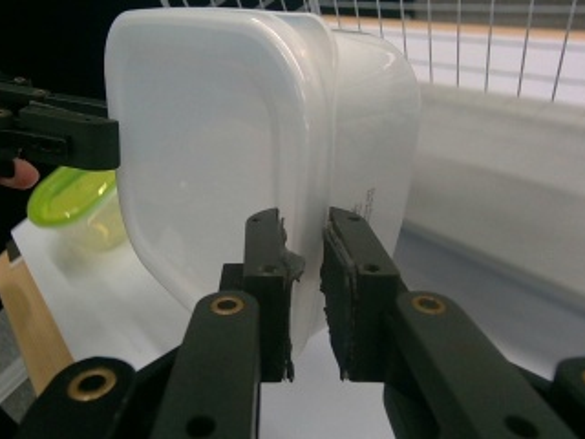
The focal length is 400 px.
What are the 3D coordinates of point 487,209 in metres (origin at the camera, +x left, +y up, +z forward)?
(-0.129, 0.007, 0.271)

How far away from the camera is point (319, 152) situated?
0.103 meters

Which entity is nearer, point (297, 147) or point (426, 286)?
point (297, 147)

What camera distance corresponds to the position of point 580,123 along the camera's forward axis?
0.968 ft

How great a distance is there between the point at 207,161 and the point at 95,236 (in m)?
0.274

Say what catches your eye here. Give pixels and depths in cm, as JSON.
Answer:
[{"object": "container", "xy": [77, 196], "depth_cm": 37.8}]

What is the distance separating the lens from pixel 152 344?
298 mm

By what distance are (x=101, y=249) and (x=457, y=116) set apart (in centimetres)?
35.2

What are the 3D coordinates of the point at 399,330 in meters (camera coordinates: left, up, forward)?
(-0.018, -0.019, 0.069)

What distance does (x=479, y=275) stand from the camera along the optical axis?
0.260m

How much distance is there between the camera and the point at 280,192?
115 mm

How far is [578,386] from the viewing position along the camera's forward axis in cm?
5.4

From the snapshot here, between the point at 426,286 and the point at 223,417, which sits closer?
the point at 223,417

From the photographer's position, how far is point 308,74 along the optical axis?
3.86 inches

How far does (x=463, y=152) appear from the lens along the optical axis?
31.0 centimetres

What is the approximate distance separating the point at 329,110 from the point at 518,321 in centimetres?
19.8

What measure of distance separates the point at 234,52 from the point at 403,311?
0.084 metres
